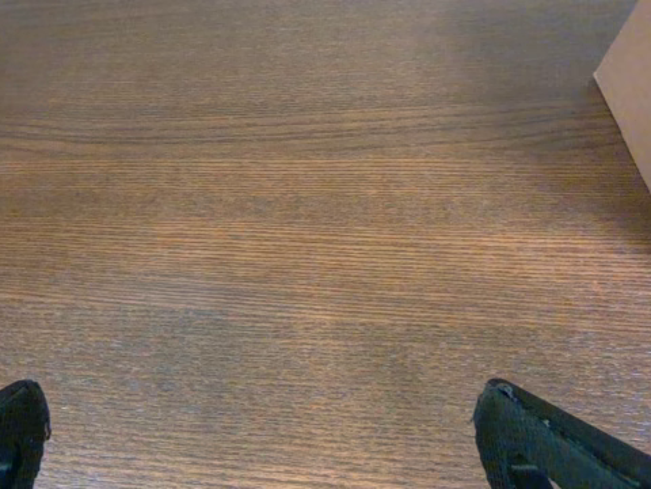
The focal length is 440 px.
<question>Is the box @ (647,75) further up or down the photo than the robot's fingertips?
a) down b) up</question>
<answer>b)</answer>
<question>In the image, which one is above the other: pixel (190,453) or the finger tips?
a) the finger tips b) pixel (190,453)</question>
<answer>a)</answer>
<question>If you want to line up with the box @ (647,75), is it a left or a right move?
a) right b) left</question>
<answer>a)</answer>
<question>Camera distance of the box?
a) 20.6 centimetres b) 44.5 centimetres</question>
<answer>a)</answer>
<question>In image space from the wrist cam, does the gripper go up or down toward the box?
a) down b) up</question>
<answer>b)</answer>
